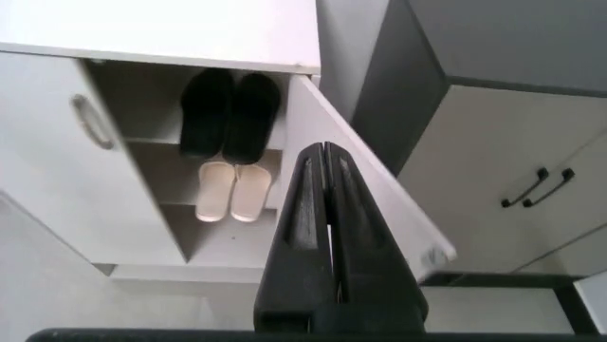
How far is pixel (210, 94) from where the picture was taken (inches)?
approx. 21.1 inches
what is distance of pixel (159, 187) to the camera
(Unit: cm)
approx. 69.8 centimetres
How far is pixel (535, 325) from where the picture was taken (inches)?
approx. 40.2 inches
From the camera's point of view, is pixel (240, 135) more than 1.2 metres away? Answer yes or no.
no
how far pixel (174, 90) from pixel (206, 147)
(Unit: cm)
approx. 13.8 centimetres
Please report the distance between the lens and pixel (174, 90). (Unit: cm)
approx. 57.8 centimetres
